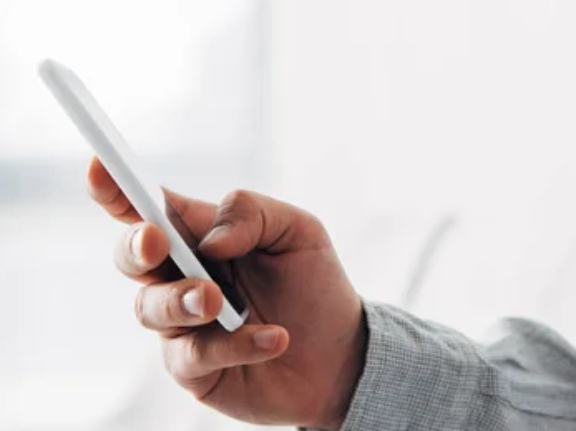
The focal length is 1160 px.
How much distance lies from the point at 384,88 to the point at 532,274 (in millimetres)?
759

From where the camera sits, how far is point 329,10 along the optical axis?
101 inches

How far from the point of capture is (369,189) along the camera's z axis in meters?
2.50

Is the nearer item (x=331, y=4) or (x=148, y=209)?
(x=148, y=209)

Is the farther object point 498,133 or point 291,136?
point 291,136

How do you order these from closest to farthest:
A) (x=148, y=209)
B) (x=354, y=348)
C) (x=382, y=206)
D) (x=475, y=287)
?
(x=148, y=209) < (x=354, y=348) < (x=475, y=287) < (x=382, y=206)

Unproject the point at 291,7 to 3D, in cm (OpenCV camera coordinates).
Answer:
(1, -46, 259)

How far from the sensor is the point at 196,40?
8.46ft

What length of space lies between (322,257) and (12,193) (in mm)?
2021

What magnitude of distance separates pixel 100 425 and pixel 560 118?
0.87 meters

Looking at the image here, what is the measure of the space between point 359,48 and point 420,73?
0.19 m

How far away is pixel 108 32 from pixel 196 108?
26cm

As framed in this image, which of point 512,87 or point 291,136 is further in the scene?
point 291,136

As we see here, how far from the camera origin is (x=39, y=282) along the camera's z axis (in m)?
2.51

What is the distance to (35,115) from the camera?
252 centimetres

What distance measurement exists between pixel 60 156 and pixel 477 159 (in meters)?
0.93

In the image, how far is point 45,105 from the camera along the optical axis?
2.52m

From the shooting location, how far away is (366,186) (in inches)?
98.5

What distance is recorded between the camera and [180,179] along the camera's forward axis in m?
2.63

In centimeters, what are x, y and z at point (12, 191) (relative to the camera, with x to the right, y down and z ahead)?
(-59, -5, 251)

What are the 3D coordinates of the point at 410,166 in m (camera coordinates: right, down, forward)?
(0.25, -0.10, 2.39)

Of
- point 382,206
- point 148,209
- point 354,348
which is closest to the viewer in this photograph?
point 148,209

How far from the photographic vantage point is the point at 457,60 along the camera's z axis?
2.31 m
